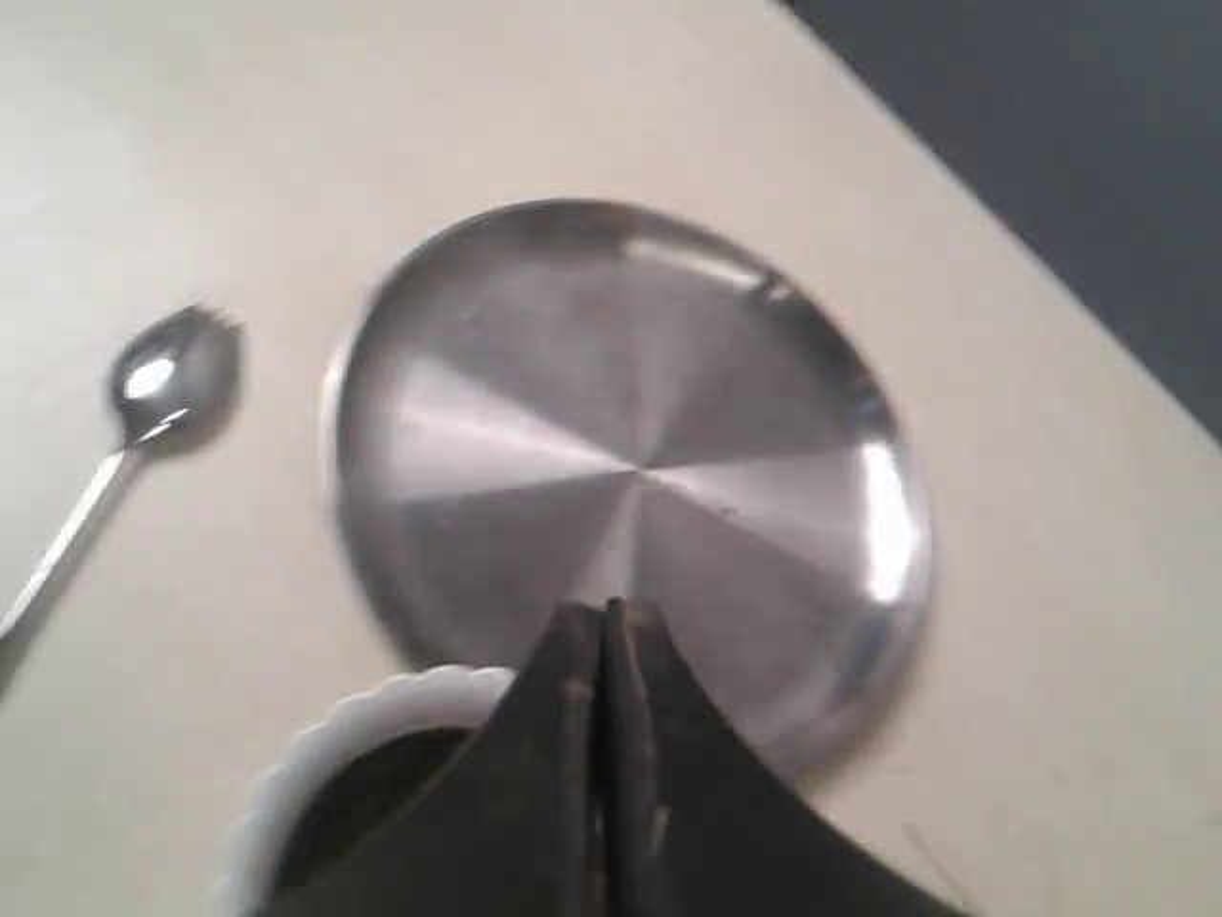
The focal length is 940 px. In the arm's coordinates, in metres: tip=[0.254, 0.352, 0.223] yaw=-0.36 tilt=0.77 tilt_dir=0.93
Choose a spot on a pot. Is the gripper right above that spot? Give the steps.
Pot: pixel (365, 736)
Going straight down, the gripper lands at: (434, 738)
Offset right in the image: about -0.020 m
Offset up in the image: about 0.000 m
Image right, in the arm's axes = (cos(yaw), sin(yaw)) = (cos(-0.36), sin(-0.36)) = (0.936, -0.352)
Image up, in the arm's axes = (-sin(yaw), cos(yaw)) = (0.352, 0.936)
Move = offset right * image right + offset up * image up = -0.020 * (0.936, -0.352) + 0.000 * (0.352, 0.936) = (-0.019, 0.007) m
New position = tip + move = (0.254, 0.352) + (-0.019, 0.007) = (0.235, 0.359) m
Length of the move = sqrt((-0.019)^2 + 0.007^2) = 0.02025 m
Lined up (within 0.02 m)? 0.02025 >= 0.02, so no
